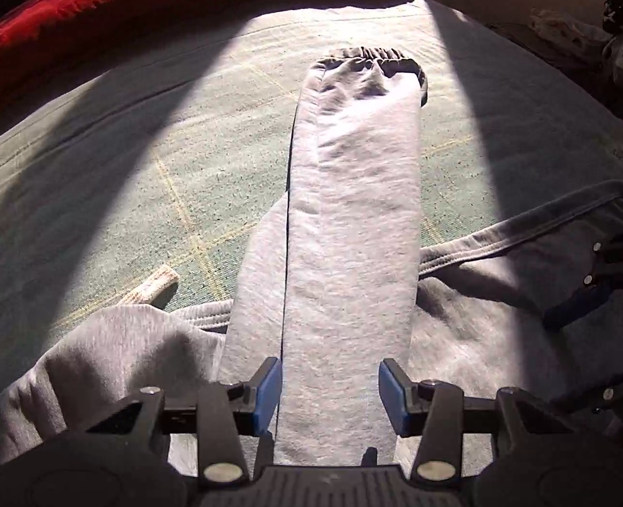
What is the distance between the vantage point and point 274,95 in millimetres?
367

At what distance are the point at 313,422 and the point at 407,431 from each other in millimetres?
82

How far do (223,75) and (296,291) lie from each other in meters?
0.319

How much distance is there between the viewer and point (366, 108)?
334 millimetres

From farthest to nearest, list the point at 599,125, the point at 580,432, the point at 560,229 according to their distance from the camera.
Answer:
1. the point at 599,125
2. the point at 560,229
3. the point at 580,432

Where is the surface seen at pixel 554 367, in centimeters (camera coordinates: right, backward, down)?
(17.1, -20.5, 7.8)

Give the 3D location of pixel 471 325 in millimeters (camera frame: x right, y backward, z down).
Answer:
(108, -224, 47)

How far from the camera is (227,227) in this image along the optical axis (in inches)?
10.31

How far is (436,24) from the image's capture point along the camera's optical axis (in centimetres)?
57.2

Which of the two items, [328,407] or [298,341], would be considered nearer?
[328,407]

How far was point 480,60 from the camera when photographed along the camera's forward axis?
0.489 metres

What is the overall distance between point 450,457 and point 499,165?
1.087 ft

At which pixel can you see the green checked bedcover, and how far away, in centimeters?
[91, 171], 30.4 centimeters

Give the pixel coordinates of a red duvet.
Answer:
(91, 6)

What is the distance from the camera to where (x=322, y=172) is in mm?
285

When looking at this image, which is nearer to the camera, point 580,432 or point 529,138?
point 580,432

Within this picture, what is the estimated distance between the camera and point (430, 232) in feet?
0.871

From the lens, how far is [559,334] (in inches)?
8.68

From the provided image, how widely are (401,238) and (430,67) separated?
340mm
